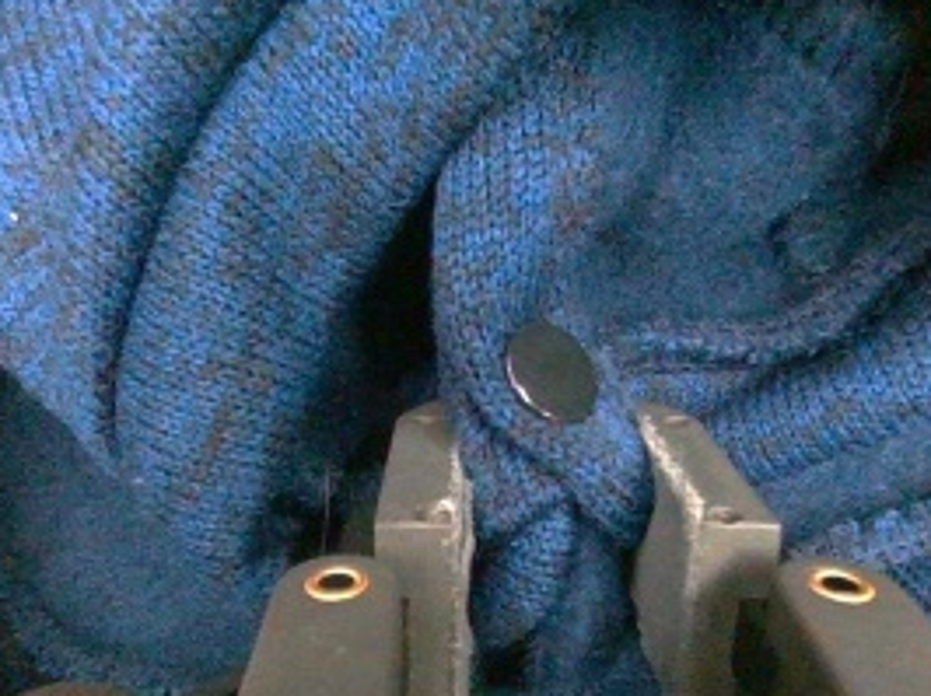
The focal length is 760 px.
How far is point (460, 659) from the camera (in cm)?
8.0
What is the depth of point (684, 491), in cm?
8.1
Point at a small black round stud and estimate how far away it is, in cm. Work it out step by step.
Location: (551, 372)
Edge pixels: (513, 336), (590, 413)
Size in pixels = √((590 - 513)² + (413 - 336)²) = 109 px
Real size ≈ 1.3 cm
Depth = focal length × real size / size in pixels = 760 × 1.3 / 109 = 9.1 cm
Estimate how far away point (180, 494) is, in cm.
9.1
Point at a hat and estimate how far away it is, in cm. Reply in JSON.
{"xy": [173, 257], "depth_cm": 8.6}
